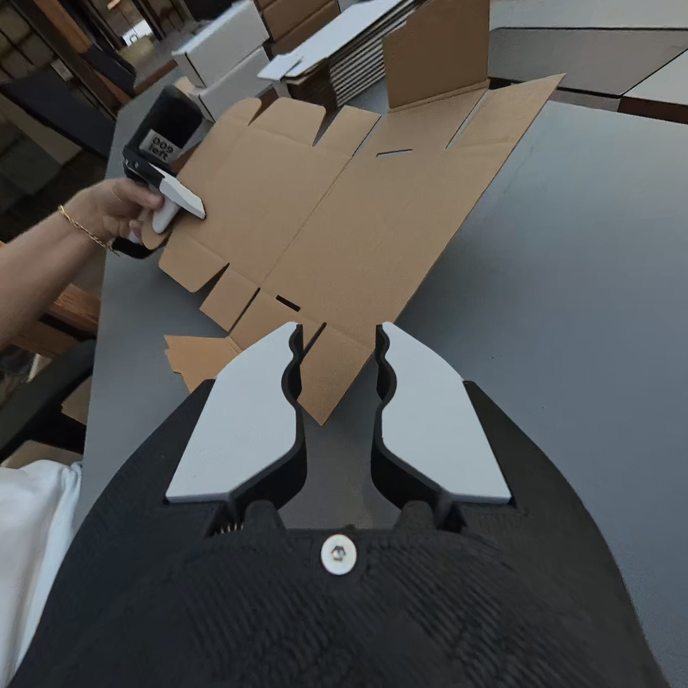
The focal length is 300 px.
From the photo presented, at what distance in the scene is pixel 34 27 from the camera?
383.0 centimetres

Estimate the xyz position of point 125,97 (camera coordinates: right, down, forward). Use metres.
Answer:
(-2.471, -2.774, 3.357)

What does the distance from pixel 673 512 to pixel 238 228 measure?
1.140ft

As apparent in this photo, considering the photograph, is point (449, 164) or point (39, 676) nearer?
point (39, 676)

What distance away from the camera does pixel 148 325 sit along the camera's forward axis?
37.5 centimetres

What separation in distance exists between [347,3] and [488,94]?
84.9cm

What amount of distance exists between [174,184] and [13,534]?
0.369 m

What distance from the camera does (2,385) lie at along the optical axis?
2.186 m

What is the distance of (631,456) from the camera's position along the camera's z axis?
0.147 meters

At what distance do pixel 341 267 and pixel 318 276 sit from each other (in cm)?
2.0

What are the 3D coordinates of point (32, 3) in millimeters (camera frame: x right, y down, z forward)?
(-3783, -4117, 3579)

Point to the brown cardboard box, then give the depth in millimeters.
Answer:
(329,217), 238 millimeters

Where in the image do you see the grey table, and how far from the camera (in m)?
(583,295), 0.194 m

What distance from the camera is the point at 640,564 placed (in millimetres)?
128

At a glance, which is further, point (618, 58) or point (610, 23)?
point (610, 23)

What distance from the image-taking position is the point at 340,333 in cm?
18.8

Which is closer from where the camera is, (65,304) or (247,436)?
(247,436)

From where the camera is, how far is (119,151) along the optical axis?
860 mm

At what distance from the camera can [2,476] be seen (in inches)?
12.68
